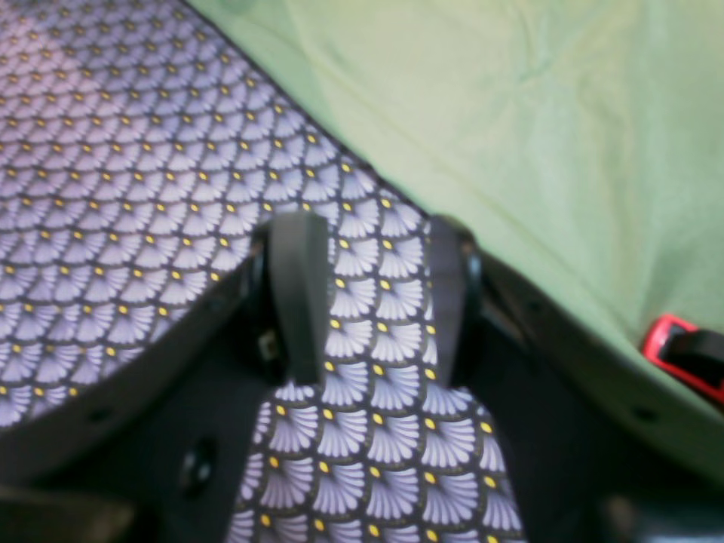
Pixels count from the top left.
1. How far into the scene is the spot at <129, 84>, counting from the camera in m? Round it.
From where the picture was taken, the spot at <129, 84> is about 0.36 metres away.
2. Camera-to-spot at <17, 133> range in m? Round it.
The estimated depth of the spot at <17, 133> from the camera is 0.37 metres.
3. Looking at this photo, what's the depth of the spot at <563, 47> in m? Round it.
The camera is separated from the spot at <563, 47> by 0.29 metres.
4. Estimate how far from the lens the spot at <557, 157> is. Report lengths in m. Round it.
Seen from the camera, the spot at <557, 157> lies at a depth of 0.26 metres.
5. distance from camera to the spot at <496, 239> in m? Round it.
The depth of the spot at <496, 239> is 0.24 metres.
